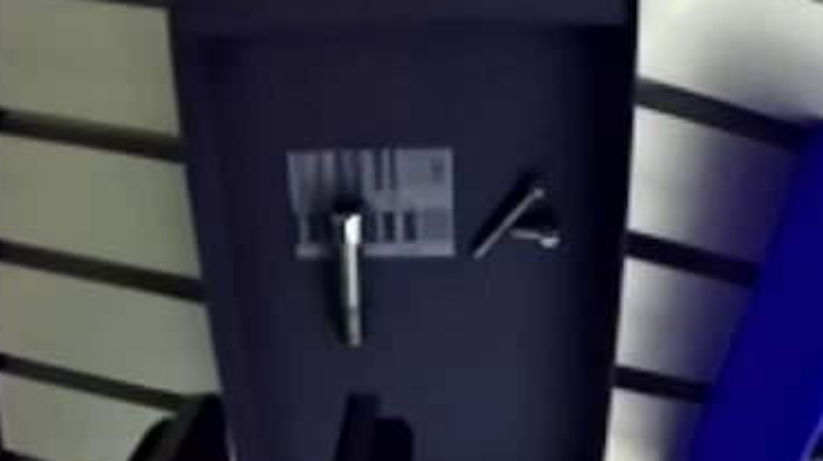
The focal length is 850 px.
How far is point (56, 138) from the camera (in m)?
0.260
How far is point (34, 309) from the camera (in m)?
0.291
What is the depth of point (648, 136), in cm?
25.4
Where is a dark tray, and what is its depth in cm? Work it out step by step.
Location: (453, 65)
Opposite edges: (204, 258), (620, 267)
Size in the image = √((620 − 204)² + (267 − 258)²) = 416 px
True size ≈ 12.6 cm
Distance = focal length × true size ÷ size in the image = 850 × 12.6 ÷ 416 = 25.7 cm
